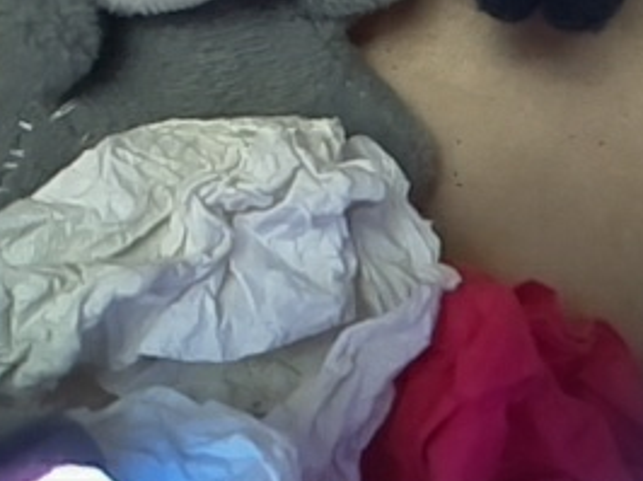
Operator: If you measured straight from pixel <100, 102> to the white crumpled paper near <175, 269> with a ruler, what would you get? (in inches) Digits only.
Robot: 0.8
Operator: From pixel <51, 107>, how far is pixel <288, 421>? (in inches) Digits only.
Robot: 1.5
